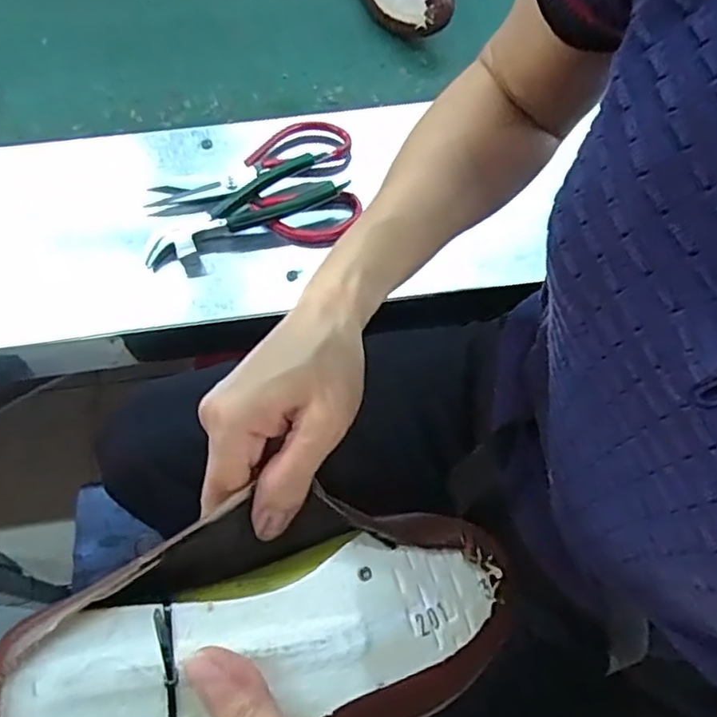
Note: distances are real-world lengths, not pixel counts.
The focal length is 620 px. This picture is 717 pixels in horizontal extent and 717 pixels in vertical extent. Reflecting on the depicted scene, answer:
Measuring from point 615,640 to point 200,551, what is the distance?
25.5 centimetres

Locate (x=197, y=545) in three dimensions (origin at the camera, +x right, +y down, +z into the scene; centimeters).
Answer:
(-7.0, 8.1, 26.9)

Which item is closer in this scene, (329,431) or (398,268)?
(329,431)

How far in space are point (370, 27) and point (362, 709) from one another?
747 millimetres

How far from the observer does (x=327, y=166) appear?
594 mm

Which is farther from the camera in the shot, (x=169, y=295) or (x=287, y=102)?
(x=287, y=102)

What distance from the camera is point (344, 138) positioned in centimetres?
58.0

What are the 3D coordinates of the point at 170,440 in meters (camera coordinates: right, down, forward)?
(-0.145, 0.062, 0.470)

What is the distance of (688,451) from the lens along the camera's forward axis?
20.2 cm

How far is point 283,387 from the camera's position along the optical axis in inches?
10.71

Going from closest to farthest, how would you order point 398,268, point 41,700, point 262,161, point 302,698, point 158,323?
point 41,700 → point 302,698 → point 398,268 → point 158,323 → point 262,161

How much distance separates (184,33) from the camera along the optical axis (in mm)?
724

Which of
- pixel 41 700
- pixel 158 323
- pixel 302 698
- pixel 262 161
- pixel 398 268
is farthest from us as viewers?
pixel 262 161

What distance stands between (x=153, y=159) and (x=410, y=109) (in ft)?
0.882

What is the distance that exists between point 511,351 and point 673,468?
23.2cm

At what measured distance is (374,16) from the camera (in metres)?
0.761

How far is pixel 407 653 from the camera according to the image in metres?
0.275

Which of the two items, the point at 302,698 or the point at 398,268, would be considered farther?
the point at 398,268

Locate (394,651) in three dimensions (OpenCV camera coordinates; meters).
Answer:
(0.015, 0.125, 0.272)

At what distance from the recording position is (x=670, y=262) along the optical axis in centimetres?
19.2

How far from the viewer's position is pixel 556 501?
33.8 cm

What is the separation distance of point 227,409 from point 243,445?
0.017 metres

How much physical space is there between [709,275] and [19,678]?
0.884 feet
